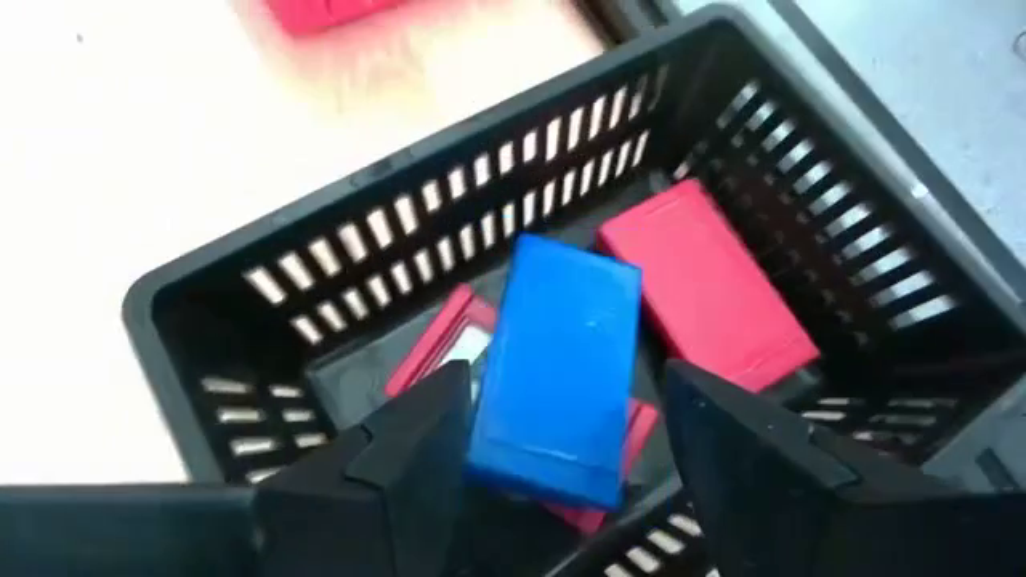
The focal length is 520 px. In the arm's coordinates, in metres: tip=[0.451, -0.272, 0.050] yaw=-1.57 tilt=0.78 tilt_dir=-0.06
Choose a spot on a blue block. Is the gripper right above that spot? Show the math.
Blue block: pixel (553, 369)
Spot straight below the gripper: (564, 381)
Gap right in the image ≈ -0.002 m
Gap up in the image ≈ 0.003 m
Image right, in the arm's axes = (cos(yaw), sin(yaw)) = (cos(-1.57), sin(-1.57)) = (0.001, -1.000)
Image up, in the arm's axes = (-sin(yaw), cos(yaw)) = (1.000, 0.001)
Move = gap right · image right + gap up · image up = -0.002 · (0.001, -1.000) + 0.003 · (1.000, 0.001) = (0.003, 0.002) m
Goal = tip + move = (0.451, -0.272) + (0.003, 0.002) = (0.454, -0.270) m
Length of the move = √(0.003² + 0.002²) = 0.004 m
Lined up (within 0.02 m)? 0.004 < 0.02, so yes
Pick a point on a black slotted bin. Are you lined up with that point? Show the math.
Black slotted bin: pixel (241, 305)
Spot straight below the gripper: (564, 381)
Gap right in the image ≈ -0.067 m
Gap up in the image ≈ 0.013 m
Image right, in the arm's axes = (cos(yaw), sin(yaw)) = (cos(-1.57), sin(-1.57)) = (0.001, -1.000)
Image up, in the arm's axes = (-sin(yaw), cos(yaw)) = (1.000, 0.001)
Move = gap right · image right + gap up · image up = -0.067 · (0.001, -1.000) + 0.013 · (1.000, 0.001) = (0.013, 0.067) m
Goal = tip + move = (0.451, -0.272) + (0.013, 0.067) = (0.464, -0.205) m
Length of the move = √(0.013² + 0.067²) = 0.068 m
Lined up (within 0.02 m)? 0.068 ≥ 0.02, so no
